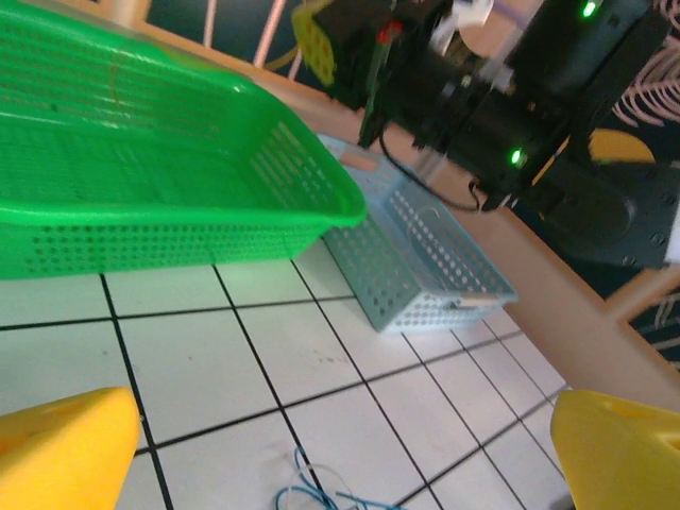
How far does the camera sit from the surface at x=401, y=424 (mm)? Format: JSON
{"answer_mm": 383}
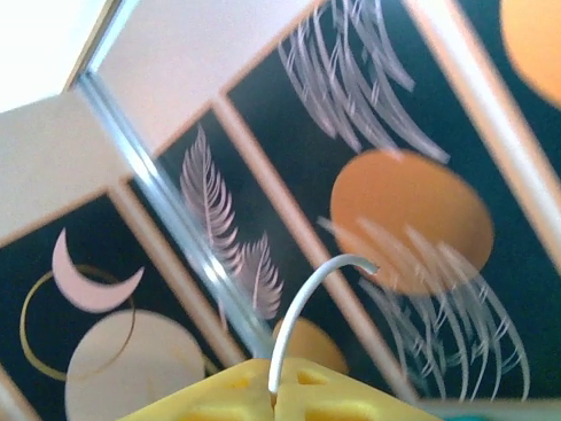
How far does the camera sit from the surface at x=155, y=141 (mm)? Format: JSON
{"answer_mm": 874}
